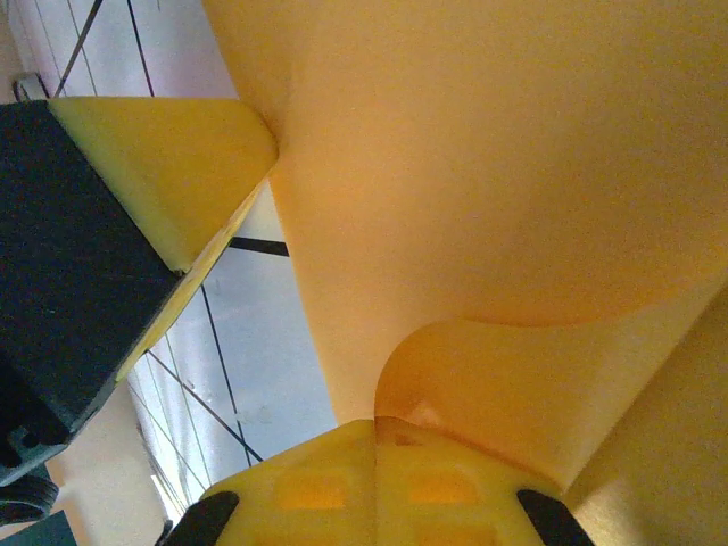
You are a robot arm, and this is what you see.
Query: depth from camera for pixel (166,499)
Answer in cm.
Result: ~55.2 cm
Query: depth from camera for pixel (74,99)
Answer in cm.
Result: ~7.2 cm
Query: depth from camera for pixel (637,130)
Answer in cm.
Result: ~4.8 cm
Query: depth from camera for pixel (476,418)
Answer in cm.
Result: ~8.0 cm
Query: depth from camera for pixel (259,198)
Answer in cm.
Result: ~12.3 cm
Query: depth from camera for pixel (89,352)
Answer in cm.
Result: ~7.7 cm
